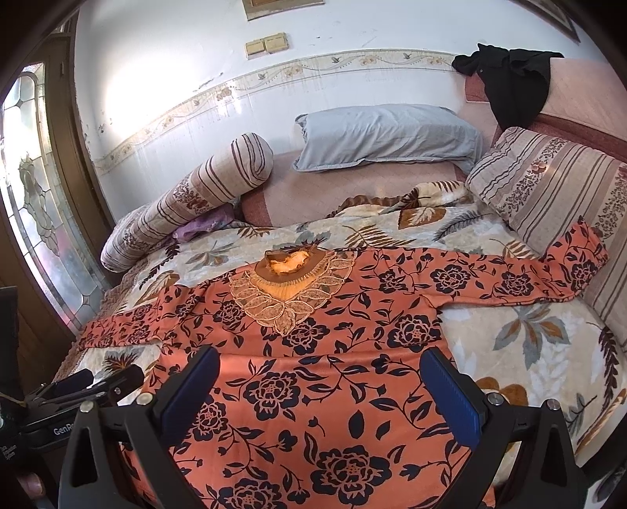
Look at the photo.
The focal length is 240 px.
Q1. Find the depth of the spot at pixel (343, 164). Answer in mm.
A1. Approx. 612 mm.

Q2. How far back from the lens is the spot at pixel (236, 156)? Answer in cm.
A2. Approx. 54.0 cm.

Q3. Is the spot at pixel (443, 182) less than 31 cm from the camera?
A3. No.

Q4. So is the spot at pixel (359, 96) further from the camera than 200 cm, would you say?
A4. No.

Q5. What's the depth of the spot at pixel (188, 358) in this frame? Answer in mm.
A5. Approx. 332 mm.

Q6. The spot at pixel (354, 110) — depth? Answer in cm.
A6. Approx. 66.4 cm.

